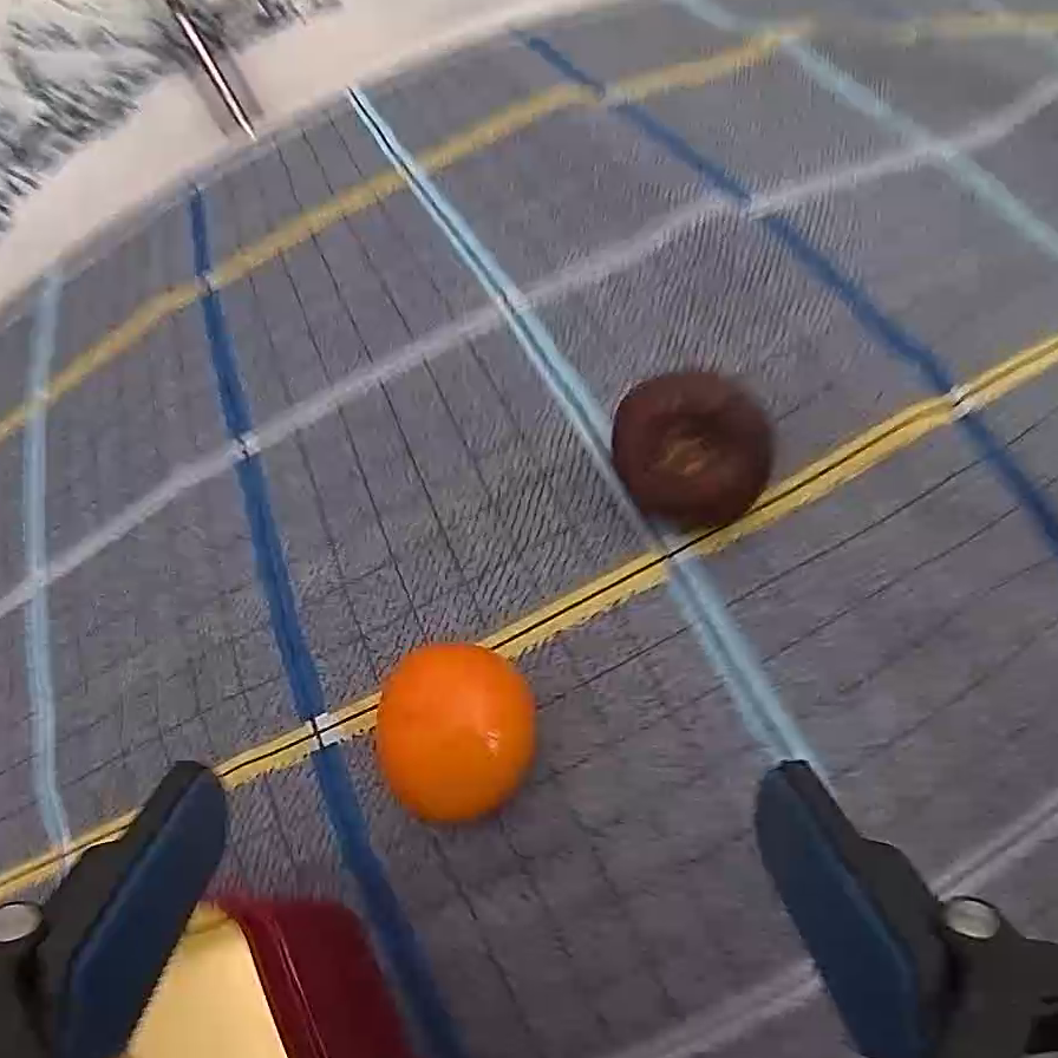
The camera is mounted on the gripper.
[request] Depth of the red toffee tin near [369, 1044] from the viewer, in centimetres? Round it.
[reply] The depth is 13 centimetres.
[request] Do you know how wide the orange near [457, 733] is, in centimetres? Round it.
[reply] Around 3 centimetres across.
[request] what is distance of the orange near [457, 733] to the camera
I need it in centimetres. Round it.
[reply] The orange near [457, 733] sits about 14 centimetres away.
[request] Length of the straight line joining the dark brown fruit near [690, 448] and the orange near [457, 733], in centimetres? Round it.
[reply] It comes to 8 centimetres.
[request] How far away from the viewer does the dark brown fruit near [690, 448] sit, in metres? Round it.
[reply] Roughly 0.16 metres.
